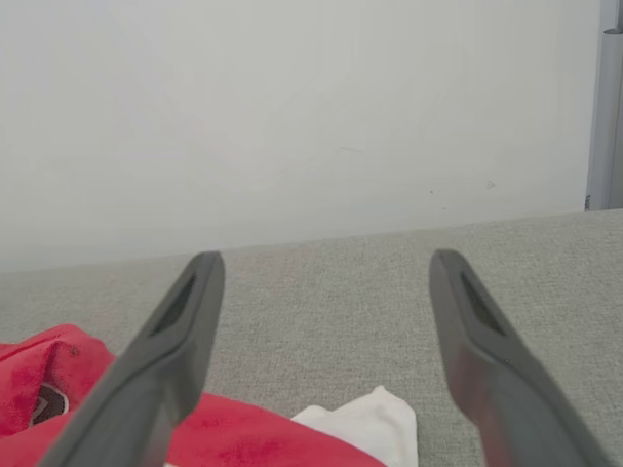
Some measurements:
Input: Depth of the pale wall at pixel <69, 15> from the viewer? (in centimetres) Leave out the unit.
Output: 49.3
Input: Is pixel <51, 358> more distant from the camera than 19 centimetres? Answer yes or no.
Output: Yes
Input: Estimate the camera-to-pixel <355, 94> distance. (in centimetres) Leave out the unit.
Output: 52.1
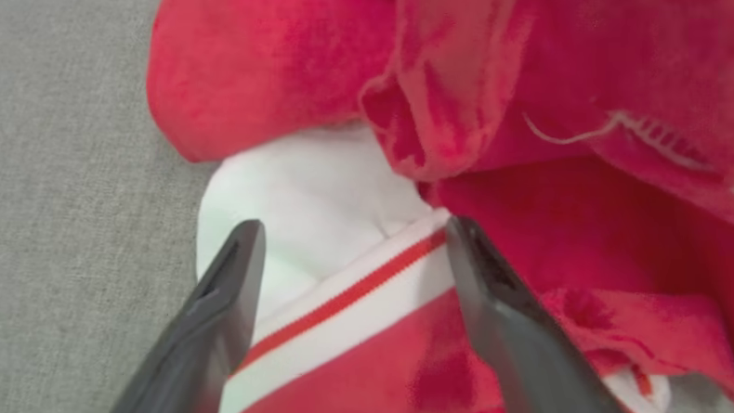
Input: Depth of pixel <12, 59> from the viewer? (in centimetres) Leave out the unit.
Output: 22.2
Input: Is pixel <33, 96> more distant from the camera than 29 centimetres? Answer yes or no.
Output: No
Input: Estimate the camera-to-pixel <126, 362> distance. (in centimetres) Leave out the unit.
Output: 15.7
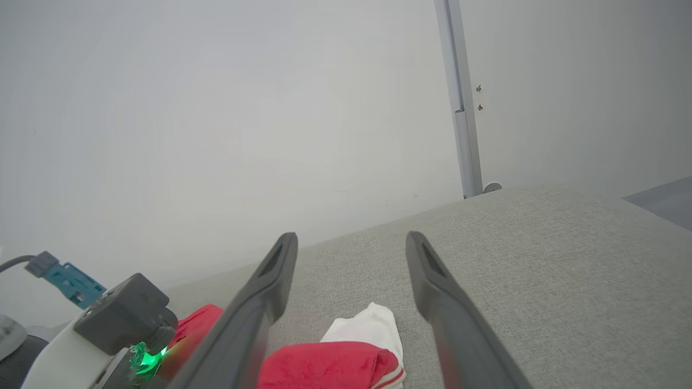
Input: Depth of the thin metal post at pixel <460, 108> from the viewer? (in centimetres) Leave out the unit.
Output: 59.2
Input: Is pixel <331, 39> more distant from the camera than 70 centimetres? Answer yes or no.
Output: No
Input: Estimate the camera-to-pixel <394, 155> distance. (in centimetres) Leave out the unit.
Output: 55.2
